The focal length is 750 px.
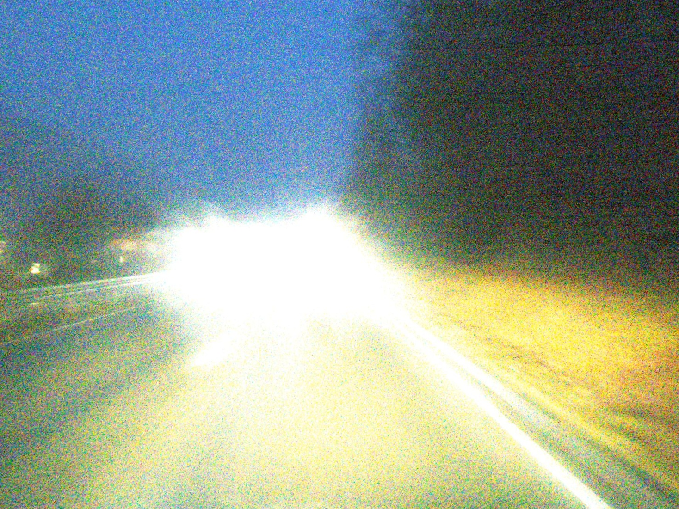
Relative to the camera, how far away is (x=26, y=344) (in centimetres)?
1288

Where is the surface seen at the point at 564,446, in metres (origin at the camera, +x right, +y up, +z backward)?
(1.90, -1.55, -6.29)

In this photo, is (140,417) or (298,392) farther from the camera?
(298,392)

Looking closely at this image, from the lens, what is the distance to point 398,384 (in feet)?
29.9

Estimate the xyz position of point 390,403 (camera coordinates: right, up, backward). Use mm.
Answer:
(537, -1499, -7850)

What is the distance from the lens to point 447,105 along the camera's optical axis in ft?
91.1

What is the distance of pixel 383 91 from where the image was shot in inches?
1041

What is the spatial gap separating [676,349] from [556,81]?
14.2 metres

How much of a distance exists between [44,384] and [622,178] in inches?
517

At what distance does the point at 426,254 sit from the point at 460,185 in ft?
37.3

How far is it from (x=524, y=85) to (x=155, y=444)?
61.3 ft

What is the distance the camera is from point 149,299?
79.4 ft

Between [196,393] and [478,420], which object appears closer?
[478,420]

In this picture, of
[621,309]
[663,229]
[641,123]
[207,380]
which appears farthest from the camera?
[641,123]

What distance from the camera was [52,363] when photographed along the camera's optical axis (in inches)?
404

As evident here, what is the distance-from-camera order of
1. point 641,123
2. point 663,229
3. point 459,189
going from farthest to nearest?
1. point 459,189
2. point 641,123
3. point 663,229

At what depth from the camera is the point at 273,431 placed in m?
6.63

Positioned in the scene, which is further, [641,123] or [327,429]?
[641,123]

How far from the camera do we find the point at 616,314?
11.3 m

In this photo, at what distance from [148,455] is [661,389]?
5.31 meters

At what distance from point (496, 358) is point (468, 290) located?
11.4 m

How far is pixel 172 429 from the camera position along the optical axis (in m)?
6.53

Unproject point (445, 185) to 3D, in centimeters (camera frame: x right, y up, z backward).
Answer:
(544, 339, -3826)
